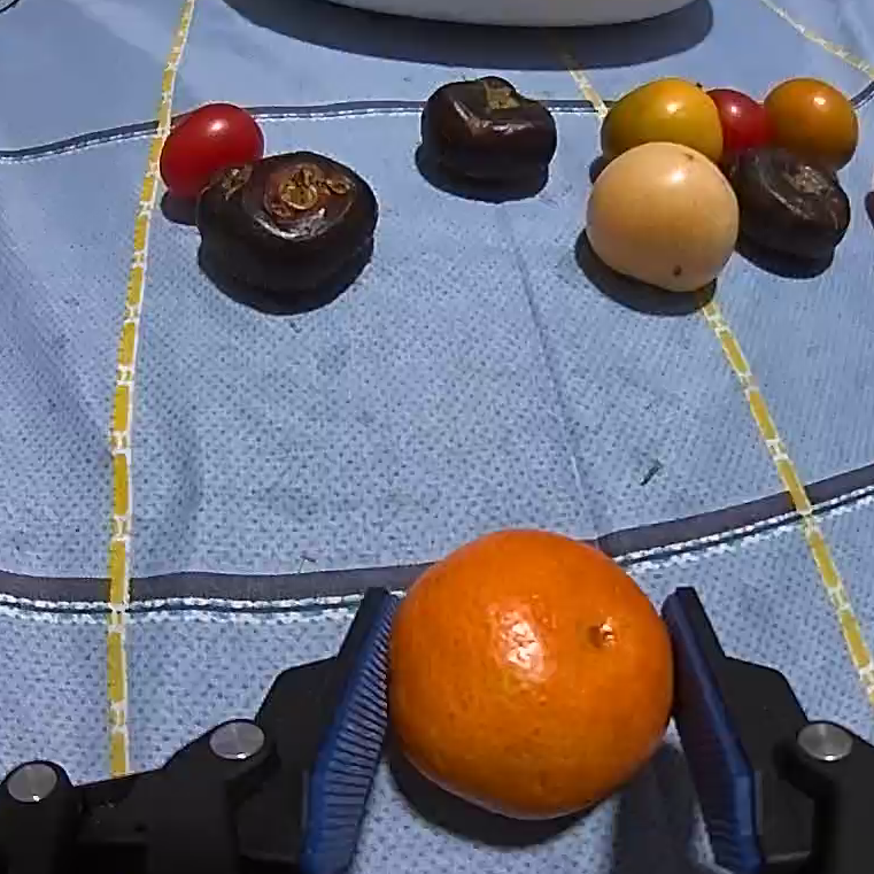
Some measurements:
Input: If the large orange @ [528, 685] and the pale fruit @ [663, 208] swapped places, would the large orange @ [528, 685] look smaller to the camera afterward?
Output: yes
Input: If this photo were rotated a quarter turn counterclockwise, would the large orange @ [528, 685] end up above or below the pale fruit @ [663, 208]?
Output: below
Input: If you traced a finger across the picture starting from its left side, would it hit the pale fruit @ [663, 208] after the large orange @ [528, 685]?
Output: yes
Input: Turn the image a quarter turn counterclockwise. Which of the pale fruit @ [663, 208] or the large orange @ [528, 685] would then be further right?
Output: the large orange
